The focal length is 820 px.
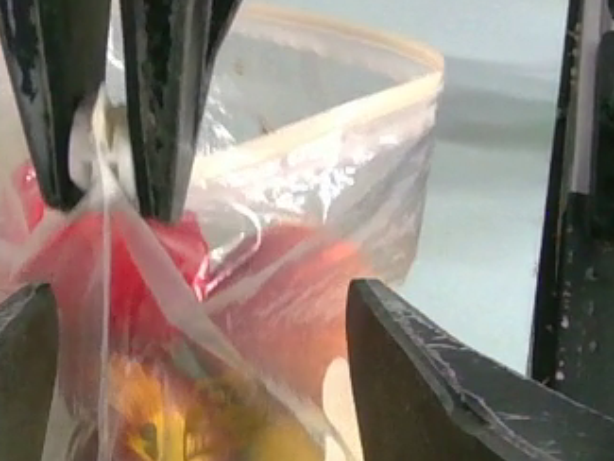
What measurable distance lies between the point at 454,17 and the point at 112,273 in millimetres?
552

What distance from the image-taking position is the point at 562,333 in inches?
16.94

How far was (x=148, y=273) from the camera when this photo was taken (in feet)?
0.417

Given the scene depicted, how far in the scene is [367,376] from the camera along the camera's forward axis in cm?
13.5

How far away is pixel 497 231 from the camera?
0.483m

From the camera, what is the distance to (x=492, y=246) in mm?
476

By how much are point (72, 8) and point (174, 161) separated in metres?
0.026

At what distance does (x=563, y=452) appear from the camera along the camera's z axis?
0.078 metres

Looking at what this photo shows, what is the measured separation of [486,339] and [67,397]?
0.324 meters

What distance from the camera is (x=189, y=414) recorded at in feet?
0.461

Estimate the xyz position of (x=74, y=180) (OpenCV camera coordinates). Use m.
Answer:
(-0.035, -0.007, 0.117)

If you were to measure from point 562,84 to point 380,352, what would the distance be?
1.638 feet

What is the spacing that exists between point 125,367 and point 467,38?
52.7cm

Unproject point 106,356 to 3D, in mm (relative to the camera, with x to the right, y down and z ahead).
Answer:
(-33, 21, 132)

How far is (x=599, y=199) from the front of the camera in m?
0.485

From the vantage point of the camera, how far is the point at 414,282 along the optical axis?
1.486 feet

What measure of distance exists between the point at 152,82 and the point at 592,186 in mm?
433

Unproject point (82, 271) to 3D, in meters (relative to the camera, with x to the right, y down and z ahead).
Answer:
(-0.036, 0.006, 0.127)
